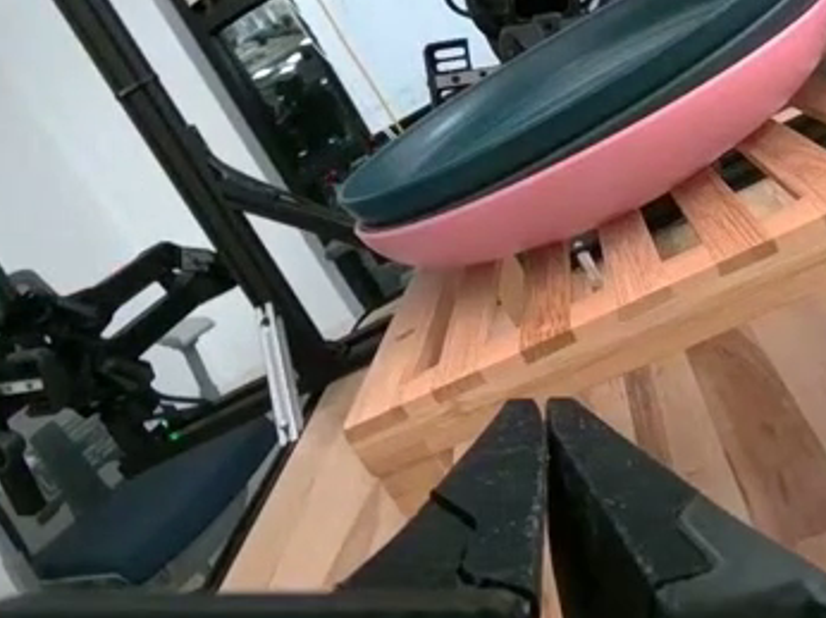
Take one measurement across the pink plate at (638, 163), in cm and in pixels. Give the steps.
Physical size ≈ 14.8 cm
Edges: (410, 264), (819, 52)
Size in the image = √((819 − 410)² + (264 − 52)²) = 461 px
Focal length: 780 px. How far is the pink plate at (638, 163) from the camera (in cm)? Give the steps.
Depth = focal length × physical size / size in the image = 780 × 14.8 / 461 = 25.0 cm
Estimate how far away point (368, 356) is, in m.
0.839
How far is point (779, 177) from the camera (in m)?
0.217
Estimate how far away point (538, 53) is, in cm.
37.7
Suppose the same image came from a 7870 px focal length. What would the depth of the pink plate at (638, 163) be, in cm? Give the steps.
Depth = focal length × physical size / size in the image = 7870 × 14.8 / 461 = 252.7 cm
